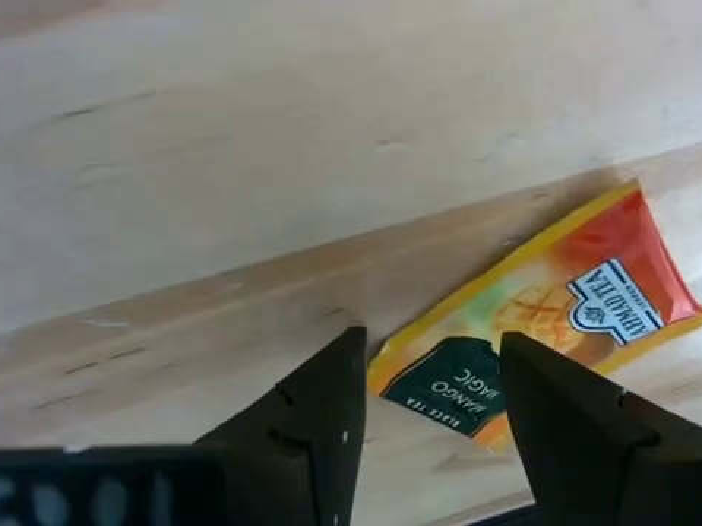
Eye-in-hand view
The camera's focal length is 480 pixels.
The gripper should point straight at the yellow-red-black tea sachet at pixel column 552, row 316. How far must it move in each in-plane direction? No need to be exact. 28 mm to the right / 5 mm up
Along the tool's pointing axis, how far past the tip is the yellow-red-black tea sachet at pixel column 552, row 316? No need to be exact. 7 mm
